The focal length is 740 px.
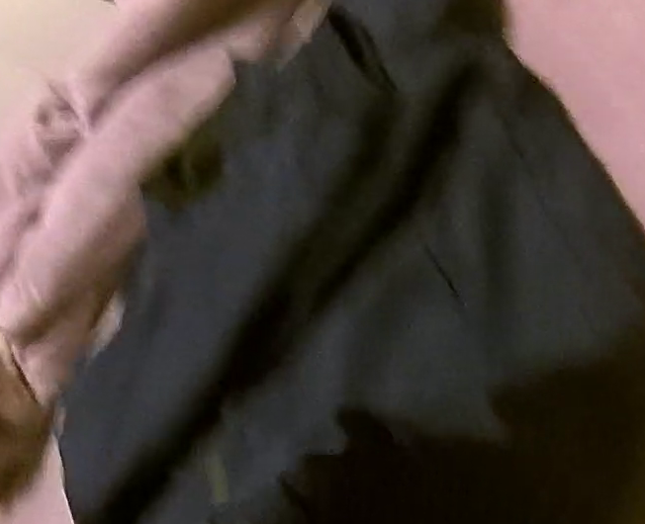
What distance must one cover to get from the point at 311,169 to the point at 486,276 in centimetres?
14.0

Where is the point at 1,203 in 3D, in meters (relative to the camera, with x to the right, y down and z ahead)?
(-0.444, -0.096, 0.967)

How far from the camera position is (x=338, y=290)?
382mm

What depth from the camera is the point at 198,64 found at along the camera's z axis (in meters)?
0.743

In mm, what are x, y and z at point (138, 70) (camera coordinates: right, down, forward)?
(-194, -216, 775)

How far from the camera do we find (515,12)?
389 millimetres

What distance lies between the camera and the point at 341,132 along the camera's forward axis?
0.389 meters

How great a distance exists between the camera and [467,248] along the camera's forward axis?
31.3cm

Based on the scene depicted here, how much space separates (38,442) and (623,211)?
3.210 ft

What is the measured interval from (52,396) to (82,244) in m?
0.278

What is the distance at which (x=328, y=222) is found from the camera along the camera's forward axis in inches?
15.32

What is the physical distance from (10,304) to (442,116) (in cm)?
76.8

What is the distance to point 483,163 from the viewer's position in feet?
1.062

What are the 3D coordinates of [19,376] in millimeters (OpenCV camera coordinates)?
(-441, 158, 1001)

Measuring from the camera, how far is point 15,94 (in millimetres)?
2351

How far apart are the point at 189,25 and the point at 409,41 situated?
40.5 cm

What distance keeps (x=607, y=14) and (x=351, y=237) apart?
173 millimetres

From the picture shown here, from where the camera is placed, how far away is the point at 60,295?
90.0cm
